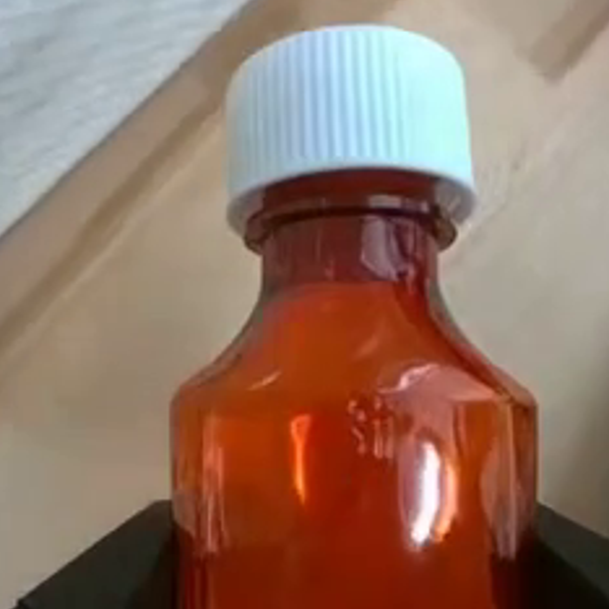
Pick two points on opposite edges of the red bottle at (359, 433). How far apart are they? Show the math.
Real span ≈ 4.0 cm
Edges: (170, 433), (534, 433)
Span in pixels = 534 - 170 = 364 px
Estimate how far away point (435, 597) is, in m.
0.08
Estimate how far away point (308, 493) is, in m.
0.08
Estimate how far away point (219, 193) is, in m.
0.19
